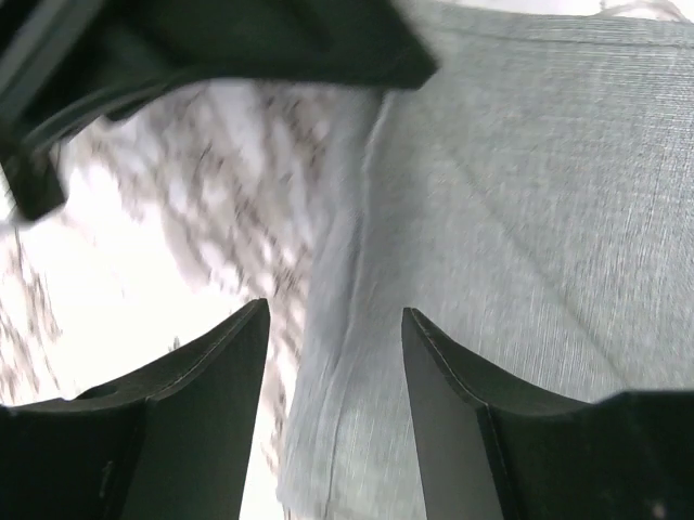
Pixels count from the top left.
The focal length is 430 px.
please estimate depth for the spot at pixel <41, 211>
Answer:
17.2 cm
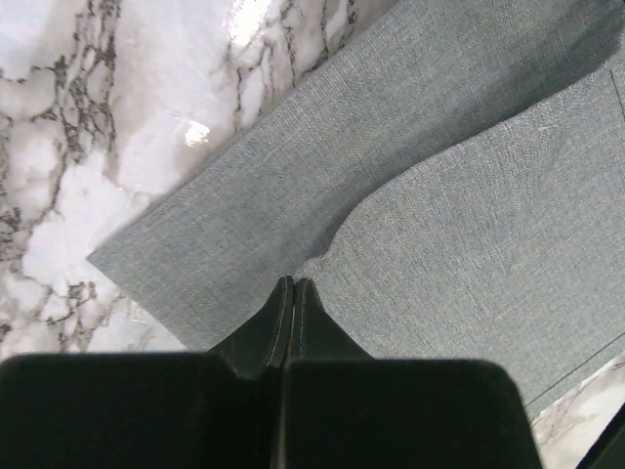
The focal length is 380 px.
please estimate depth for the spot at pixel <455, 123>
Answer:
17.8 cm
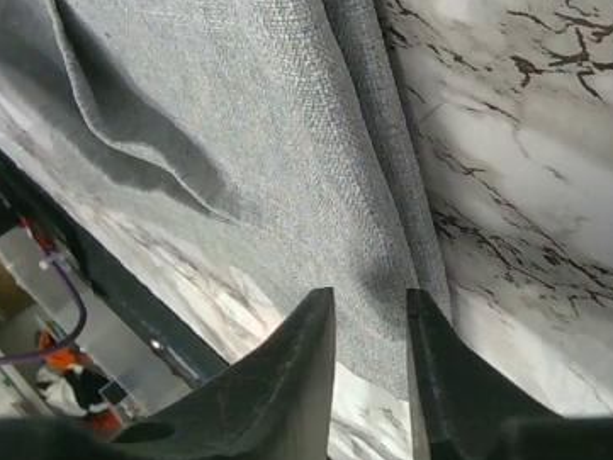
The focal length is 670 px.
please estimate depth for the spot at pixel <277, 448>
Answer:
8.2 cm
